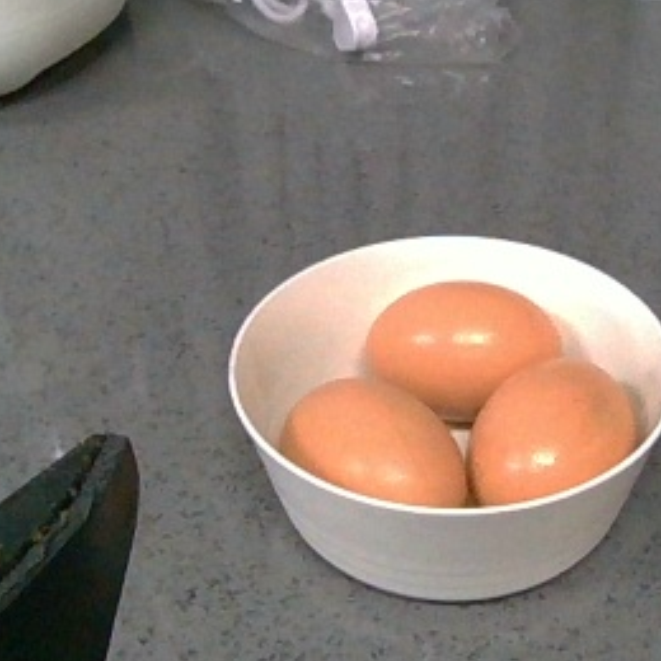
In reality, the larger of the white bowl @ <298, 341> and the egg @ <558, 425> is the white bowl.
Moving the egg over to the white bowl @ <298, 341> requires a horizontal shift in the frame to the left.
